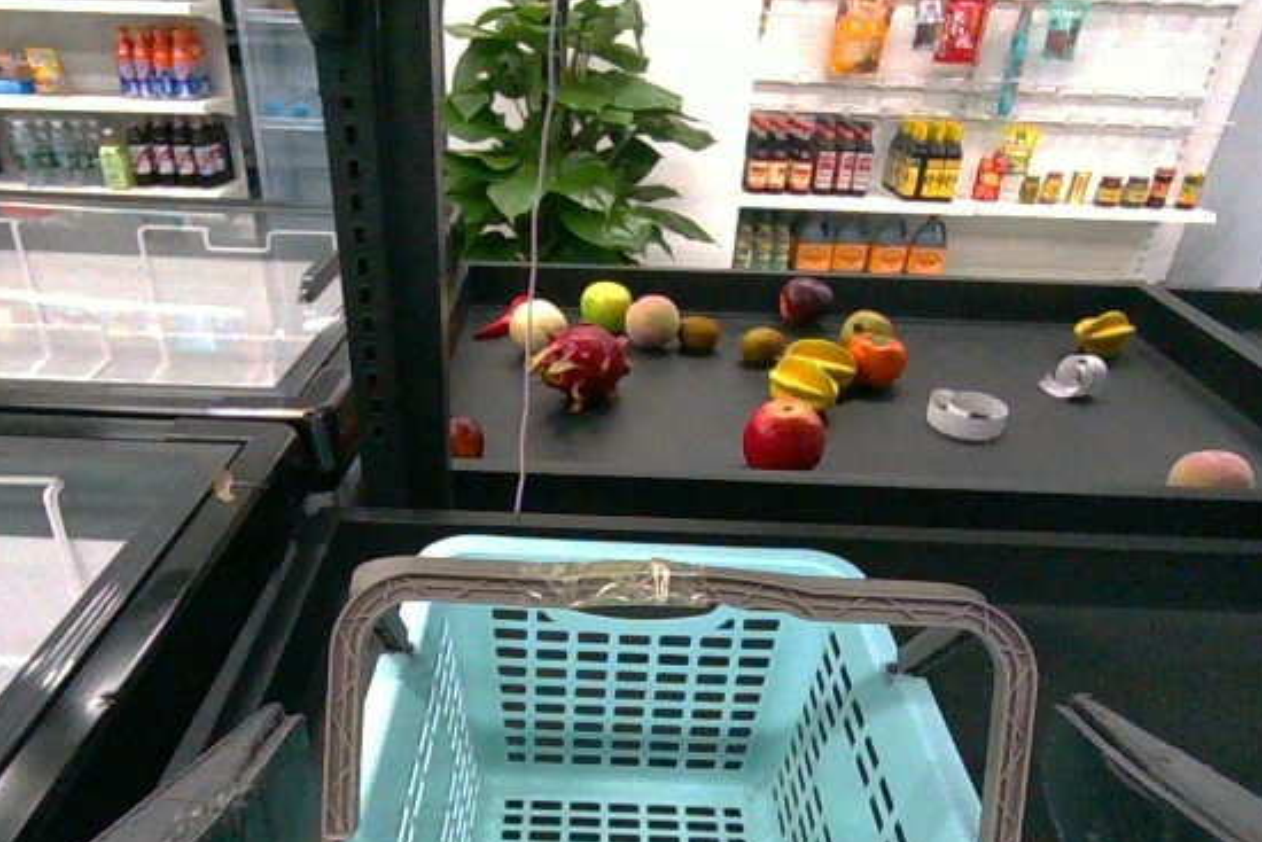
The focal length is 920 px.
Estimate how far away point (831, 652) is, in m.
0.586
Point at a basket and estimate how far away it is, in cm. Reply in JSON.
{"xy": [652, 829], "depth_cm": 65.1}
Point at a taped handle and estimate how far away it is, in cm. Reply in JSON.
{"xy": [386, 583], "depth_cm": 37.2}
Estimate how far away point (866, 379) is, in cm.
133.5
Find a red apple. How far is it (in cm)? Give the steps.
Pixel: (785, 439)
Endpoints: (744, 434), (824, 434)
Size in pixels = 824 − 744 = 80 px
Real size ≈ 9.4 cm
Distance from the camera = focal length × real size ÷ size in pixels = 920 × 9.4 ÷ 80 = 108.1 cm
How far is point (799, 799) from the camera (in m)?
0.603
